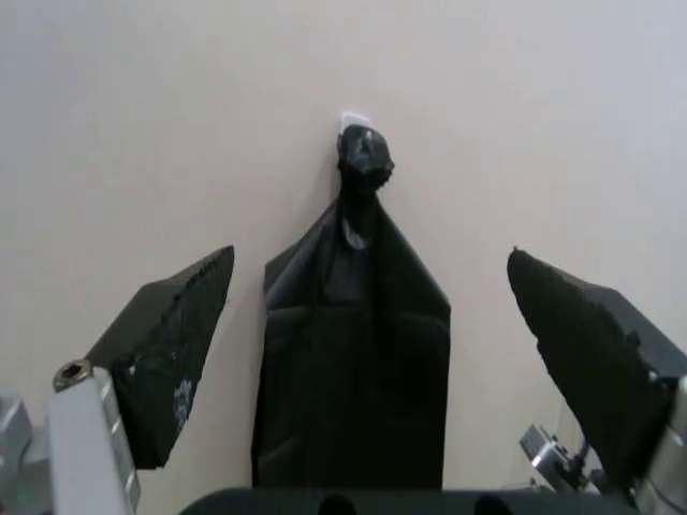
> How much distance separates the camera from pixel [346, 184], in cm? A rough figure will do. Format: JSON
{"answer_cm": 47}
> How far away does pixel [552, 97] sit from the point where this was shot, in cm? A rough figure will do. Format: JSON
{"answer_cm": 73}
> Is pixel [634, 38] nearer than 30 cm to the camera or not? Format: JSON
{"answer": false}
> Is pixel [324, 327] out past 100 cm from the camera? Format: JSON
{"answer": false}
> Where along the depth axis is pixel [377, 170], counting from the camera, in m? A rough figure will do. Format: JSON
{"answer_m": 0.47}
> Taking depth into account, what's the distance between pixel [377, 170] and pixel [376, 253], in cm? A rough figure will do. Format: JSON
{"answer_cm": 9}
